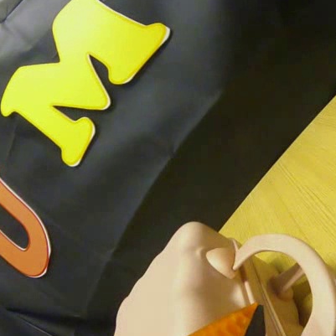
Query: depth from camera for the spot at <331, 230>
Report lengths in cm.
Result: 23.7 cm, roughly.
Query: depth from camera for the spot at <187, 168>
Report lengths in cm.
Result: 48.4 cm, roughly.
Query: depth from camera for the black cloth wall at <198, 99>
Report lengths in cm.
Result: 44.5 cm, roughly.
